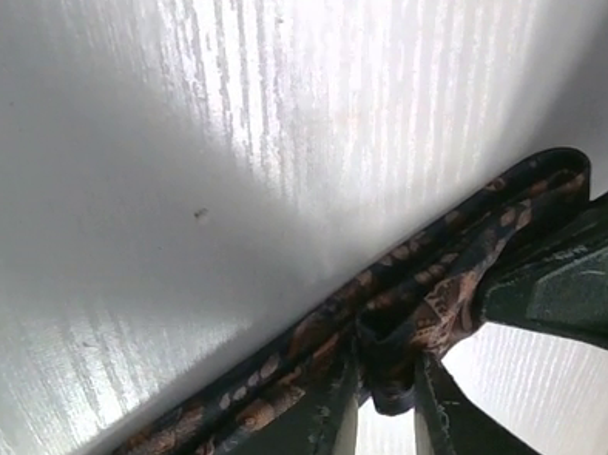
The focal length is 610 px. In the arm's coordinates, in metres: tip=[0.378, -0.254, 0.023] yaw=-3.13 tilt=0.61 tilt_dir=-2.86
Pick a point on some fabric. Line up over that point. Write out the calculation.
Fabric: at (408, 307)
Spot straight below the gripper: (381, 355)
Gap right in the image ≈ 0.008 m
Gap up in the image ≈ 0.012 m
Image right, in the arm's axes = (cos(yaw), sin(yaw)) = (cos(-3.13), sin(-3.13)) = (-1.000, -0.012)
Image up, in the arm's axes = (-sin(yaw), cos(yaw)) = (0.012, -1.000)
Move = gap right × image right + gap up × image up = 0.008 × (-1.000, -0.012) + 0.012 × (0.012, -1.000) = (-0.008, -0.012) m
Target = tip + move = (0.378, -0.254) + (-0.008, -0.012) = (0.370, -0.266) m
Distance to move = √((-0.008)² + (-0.012)²) = 0.014 m
Lined up before moving (within 0.02 m)? 0.014 < 0.02, so yes
